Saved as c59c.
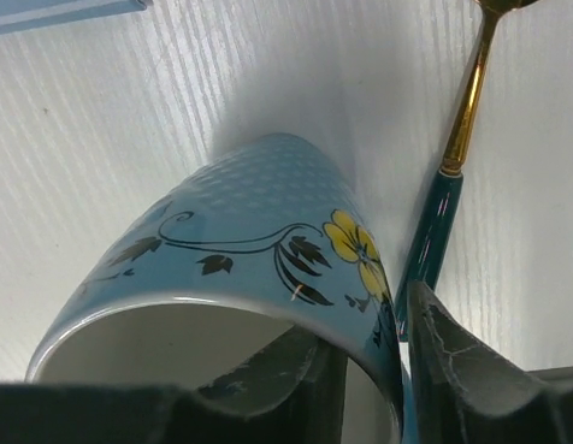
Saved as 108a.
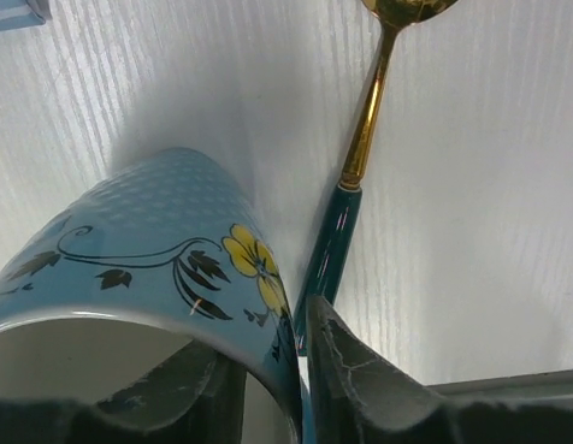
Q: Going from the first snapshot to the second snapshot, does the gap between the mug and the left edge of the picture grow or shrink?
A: Shrink.
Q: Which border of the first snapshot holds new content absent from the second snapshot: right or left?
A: Left.
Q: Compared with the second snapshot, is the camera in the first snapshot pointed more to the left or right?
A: Left.
